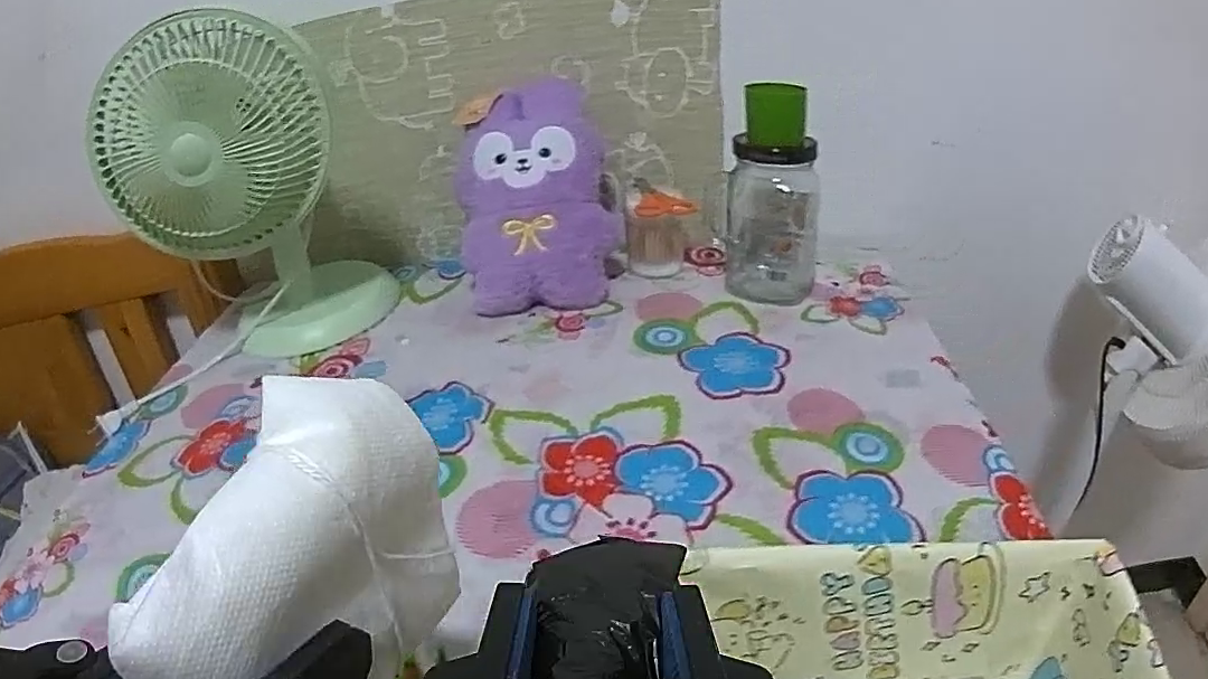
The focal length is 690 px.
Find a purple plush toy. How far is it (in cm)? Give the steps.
Pixel: (541, 234)
Endpoints: (461, 205), (600, 189)
Span in pixels = √((600 − 461)² + (205 − 189)²) = 140 px
Physical span ≈ 12.7 cm
Distance = focal length × physical span / span in pixels = 690 × 12.7 / 140 = 62.6 cm
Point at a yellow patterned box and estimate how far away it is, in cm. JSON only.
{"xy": [1038, 623], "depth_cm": 23.7}
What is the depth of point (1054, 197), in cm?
63.6
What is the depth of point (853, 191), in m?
0.664
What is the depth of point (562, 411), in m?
0.486
